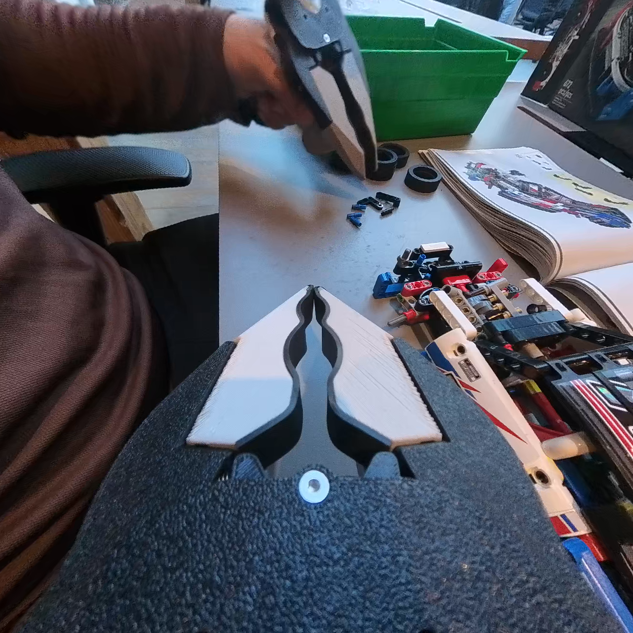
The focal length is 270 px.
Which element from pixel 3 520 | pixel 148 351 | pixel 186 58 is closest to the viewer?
pixel 3 520

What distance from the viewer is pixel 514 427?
0.126 metres

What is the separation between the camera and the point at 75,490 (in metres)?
0.161

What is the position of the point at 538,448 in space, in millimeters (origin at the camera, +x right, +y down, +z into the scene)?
(100, 60, 120)

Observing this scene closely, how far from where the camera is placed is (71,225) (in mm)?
374

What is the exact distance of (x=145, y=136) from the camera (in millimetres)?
1738

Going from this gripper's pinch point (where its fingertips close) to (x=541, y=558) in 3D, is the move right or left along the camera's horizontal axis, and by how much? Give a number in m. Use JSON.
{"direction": "right", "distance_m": 0.039}

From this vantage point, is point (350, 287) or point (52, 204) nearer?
point (350, 287)

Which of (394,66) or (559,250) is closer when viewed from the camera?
(559,250)

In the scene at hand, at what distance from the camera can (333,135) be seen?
9.77 inches

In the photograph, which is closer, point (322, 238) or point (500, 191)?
point (322, 238)

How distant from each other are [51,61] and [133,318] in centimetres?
25.0

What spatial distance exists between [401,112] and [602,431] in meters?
0.428

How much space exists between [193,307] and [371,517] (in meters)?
0.301

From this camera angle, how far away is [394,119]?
37.9cm

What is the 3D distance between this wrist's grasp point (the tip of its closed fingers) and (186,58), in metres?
0.283

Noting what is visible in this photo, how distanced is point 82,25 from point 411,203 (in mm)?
355

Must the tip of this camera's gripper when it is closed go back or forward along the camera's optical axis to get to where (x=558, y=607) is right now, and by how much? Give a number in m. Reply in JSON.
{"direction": "back", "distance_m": 0.114}

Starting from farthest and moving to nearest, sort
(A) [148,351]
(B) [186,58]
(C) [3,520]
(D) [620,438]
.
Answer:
(B) [186,58]
(A) [148,351]
(C) [3,520]
(D) [620,438]

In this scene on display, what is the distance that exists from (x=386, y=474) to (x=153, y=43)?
0.383 metres

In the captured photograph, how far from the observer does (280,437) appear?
0.070 meters

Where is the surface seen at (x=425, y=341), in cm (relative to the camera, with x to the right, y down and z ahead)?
(8.5, 1.9, 20.8)

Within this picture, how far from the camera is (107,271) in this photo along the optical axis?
0.784ft

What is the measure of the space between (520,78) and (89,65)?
2.915 ft

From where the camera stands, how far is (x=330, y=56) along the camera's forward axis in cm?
24.4

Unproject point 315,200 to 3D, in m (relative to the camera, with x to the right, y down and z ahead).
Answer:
(-0.001, -0.133, 0.306)

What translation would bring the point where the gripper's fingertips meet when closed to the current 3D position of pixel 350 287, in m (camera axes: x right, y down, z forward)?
(0.030, -0.011, 0.082)
